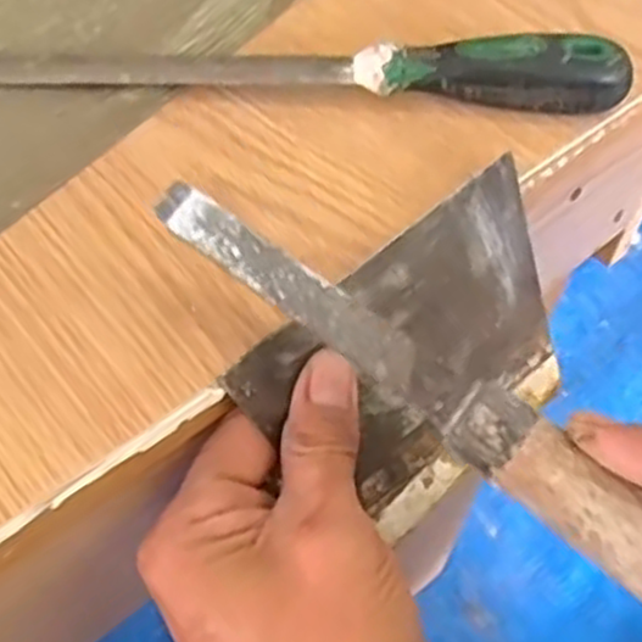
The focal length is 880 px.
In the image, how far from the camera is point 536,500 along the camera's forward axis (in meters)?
0.25

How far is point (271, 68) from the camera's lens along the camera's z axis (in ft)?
1.21

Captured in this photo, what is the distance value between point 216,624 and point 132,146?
19.2 cm

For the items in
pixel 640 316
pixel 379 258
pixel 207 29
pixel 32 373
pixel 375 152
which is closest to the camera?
pixel 32 373

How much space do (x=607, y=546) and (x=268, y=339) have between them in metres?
0.12

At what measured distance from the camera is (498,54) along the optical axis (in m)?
0.36

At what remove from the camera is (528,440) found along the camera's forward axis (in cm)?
25.3

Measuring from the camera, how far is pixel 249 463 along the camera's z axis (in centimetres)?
28.2

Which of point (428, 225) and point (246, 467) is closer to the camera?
point (246, 467)

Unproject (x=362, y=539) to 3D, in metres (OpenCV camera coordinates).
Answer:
(0.012, 0.065, 0.261)

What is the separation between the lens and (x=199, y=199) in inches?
10.95

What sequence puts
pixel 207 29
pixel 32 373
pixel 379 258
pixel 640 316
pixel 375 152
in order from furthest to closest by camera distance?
pixel 640 316, pixel 207 29, pixel 375 152, pixel 379 258, pixel 32 373

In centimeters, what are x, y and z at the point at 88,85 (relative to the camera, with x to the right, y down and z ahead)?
(-9.9, -10.0, 36.9)

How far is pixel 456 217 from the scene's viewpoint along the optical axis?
33.3cm

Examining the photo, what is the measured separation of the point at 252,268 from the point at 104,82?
0.15 m

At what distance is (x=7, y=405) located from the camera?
0.27m

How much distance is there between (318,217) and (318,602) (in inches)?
5.72

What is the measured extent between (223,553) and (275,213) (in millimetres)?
131

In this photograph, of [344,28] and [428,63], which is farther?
[344,28]

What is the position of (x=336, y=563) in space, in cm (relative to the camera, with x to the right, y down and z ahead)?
(0.4, 6.9, 25.1)

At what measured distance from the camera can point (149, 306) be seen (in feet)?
0.98

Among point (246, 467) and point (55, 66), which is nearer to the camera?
point (246, 467)

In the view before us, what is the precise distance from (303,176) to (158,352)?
4.02 inches
